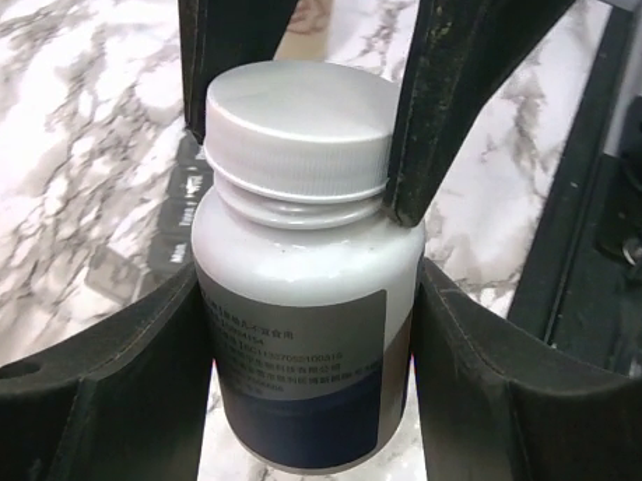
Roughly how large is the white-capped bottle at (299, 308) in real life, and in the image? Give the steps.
Actual size ~ 9.2 cm
Edges: (282, 468), (327, 65)
Size in pixels = sqrt((327 - 282)**2 + (468 - 65)**2) = 406 px
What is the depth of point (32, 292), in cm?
35.7
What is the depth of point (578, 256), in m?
0.43
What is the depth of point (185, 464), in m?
0.11
